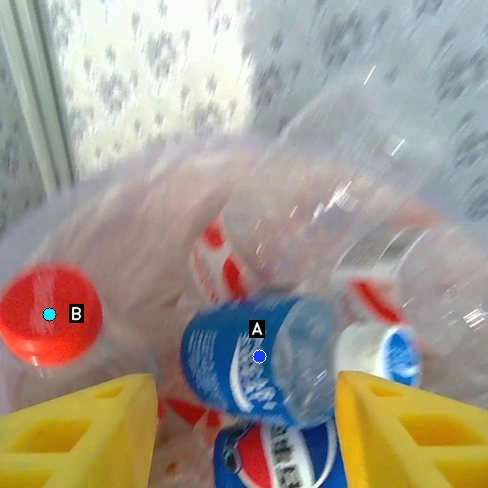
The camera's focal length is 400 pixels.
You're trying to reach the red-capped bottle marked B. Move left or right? left
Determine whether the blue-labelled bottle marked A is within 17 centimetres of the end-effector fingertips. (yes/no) yes
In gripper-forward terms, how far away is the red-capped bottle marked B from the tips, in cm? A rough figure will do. roughly 3 centimetres
